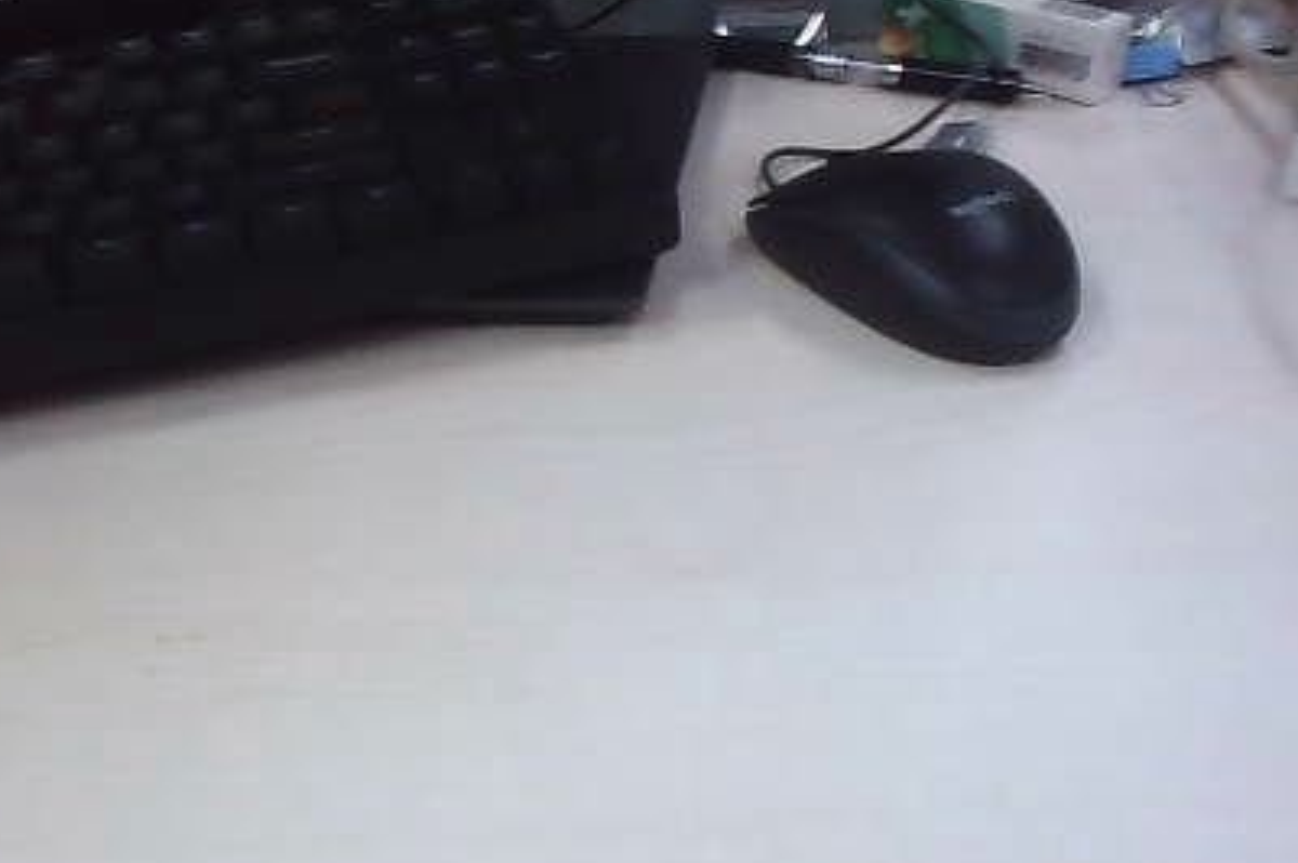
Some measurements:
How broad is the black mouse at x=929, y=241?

5.8 centimetres.

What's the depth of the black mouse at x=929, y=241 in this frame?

39.3 centimetres.

